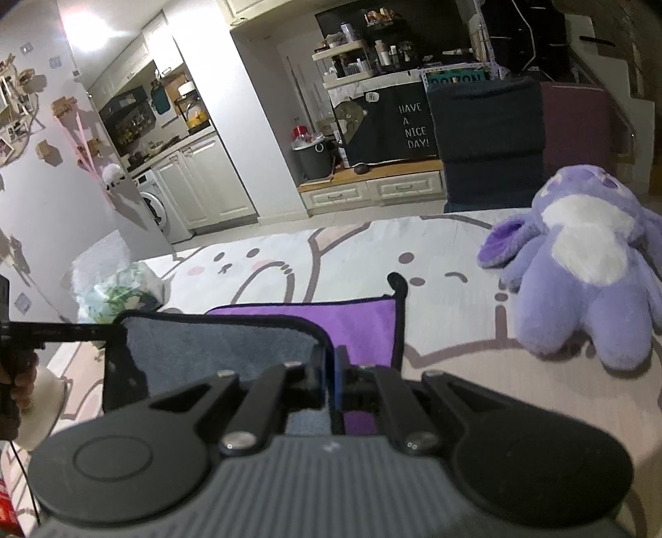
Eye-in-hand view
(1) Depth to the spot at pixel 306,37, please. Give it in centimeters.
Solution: From the viewpoint of this photo, the spot at pixel 306,37 is 170 centimeters away.
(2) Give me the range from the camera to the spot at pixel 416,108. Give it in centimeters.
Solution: In camera coordinates, the spot at pixel 416,108 has a depth of 158 centimeters.
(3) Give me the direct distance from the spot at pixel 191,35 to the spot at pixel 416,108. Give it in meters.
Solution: The spot at pixel 191,35 and the spot at pixel 416,108 are 1.58 meters apart.
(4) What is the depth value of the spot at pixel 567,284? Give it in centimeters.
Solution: The distance between the lens and the spot at pixel 567,284 is 18 centimeters.
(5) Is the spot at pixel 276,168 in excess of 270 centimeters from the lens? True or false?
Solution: false
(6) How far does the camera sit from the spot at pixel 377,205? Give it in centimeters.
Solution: The spot at pixel 377,205 lies at roughly 204 centimeters from the camera.
